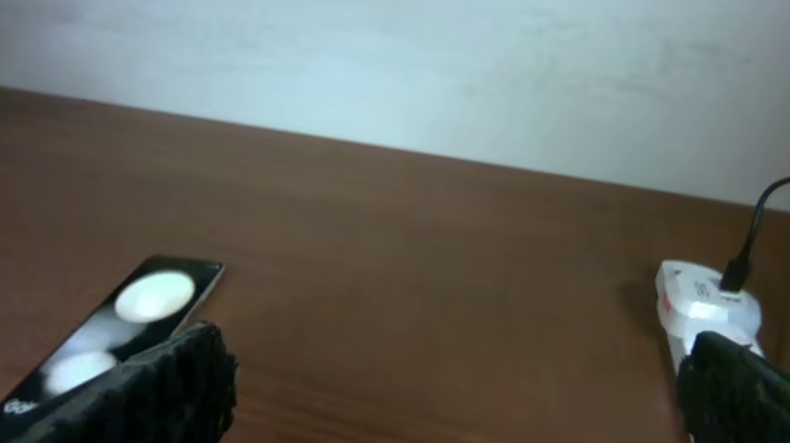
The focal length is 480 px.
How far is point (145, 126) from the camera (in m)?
0.667
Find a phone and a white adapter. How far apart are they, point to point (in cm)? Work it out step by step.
Phone: at (141, 314), depth ≈ 37.1 cm
White adapter: at (697, 308), depth ≈ 36.3 cm
Gap in the image plane ≈ 42.8 cm
Depth gap = 37.1 − 36.3 = 0.8 cm
Total distance = √(gap in the image plane² + depth gap²) = √(42.8² + 0.8²) = 42.8 cm
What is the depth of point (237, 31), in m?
0.635
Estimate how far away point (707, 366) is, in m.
0.088
